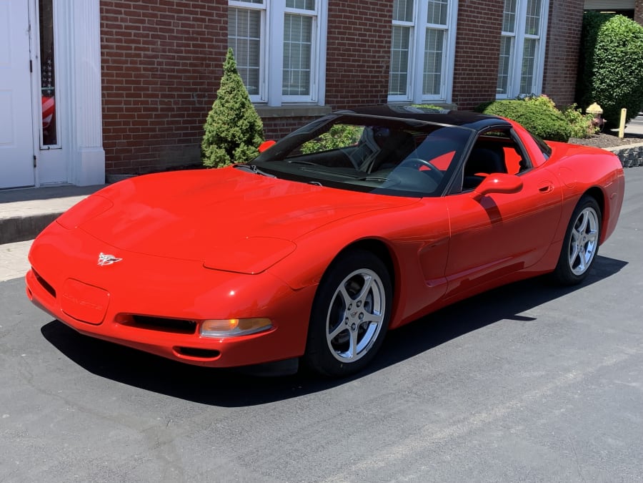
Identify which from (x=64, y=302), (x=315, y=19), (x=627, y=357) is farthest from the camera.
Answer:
(x=315, y=19)

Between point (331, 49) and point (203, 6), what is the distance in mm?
2548

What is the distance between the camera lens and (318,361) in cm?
411

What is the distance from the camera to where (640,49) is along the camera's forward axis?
1819 cm

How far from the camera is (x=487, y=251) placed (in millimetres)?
5164

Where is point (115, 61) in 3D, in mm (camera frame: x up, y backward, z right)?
(2001, -8898, -2291)

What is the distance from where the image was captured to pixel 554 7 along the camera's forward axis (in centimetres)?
1739

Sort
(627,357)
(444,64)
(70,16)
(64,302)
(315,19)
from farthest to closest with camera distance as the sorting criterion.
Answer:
1. (444,64)
2. (315,19)
3. (70,16)
4. (627,357)
5. (64,302)

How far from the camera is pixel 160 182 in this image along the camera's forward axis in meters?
5.19

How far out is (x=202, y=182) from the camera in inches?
204

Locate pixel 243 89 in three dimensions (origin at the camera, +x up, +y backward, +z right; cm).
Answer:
(177, -933, -90)

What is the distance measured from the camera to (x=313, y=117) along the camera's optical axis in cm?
1178

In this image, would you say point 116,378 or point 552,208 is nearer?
point 116,378

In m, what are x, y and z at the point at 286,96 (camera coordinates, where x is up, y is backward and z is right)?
(2.07, -11.40, -0.50)

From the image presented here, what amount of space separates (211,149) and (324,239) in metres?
5.36

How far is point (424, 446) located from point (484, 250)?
6.03 feet

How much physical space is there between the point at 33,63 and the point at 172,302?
563 cm

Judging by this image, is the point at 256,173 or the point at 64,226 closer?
the point at 64,226

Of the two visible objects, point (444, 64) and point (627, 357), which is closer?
point (627, 357)

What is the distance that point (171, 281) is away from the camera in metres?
3.82

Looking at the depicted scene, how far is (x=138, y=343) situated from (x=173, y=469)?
0.72 metres

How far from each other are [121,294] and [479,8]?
1260 cm

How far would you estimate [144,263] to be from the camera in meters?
3.96
